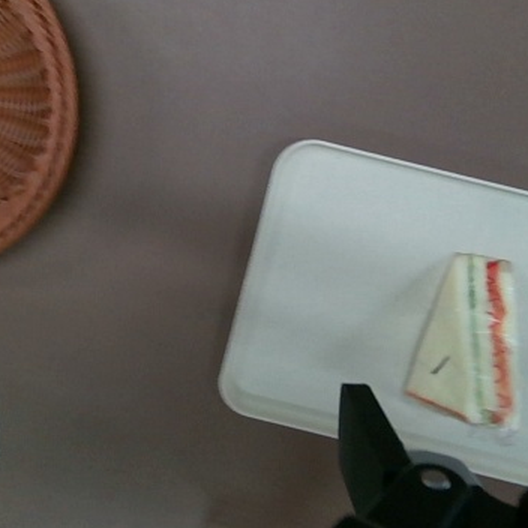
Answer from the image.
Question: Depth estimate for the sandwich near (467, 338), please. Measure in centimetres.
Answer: It's about 46.9 cm away.

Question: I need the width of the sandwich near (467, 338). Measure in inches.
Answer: Maybe 3.4 in.

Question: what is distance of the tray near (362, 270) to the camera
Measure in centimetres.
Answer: Close to 52.3 cm.

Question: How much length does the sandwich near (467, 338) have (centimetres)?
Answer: Looks like 14.0 cm.

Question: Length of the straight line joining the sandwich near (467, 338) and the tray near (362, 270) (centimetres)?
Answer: Roughly 10.2 cm.

